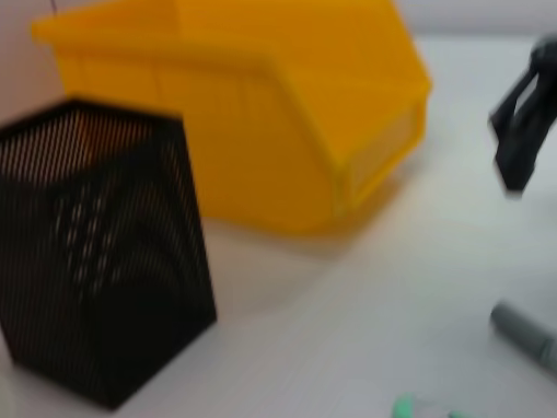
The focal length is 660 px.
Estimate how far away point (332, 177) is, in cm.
36.6
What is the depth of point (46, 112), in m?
0.317
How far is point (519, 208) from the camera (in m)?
0.434
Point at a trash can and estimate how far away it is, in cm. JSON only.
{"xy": [248, 101], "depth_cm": 37.1}
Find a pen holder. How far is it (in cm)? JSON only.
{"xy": [95, 254], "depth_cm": 26.8}
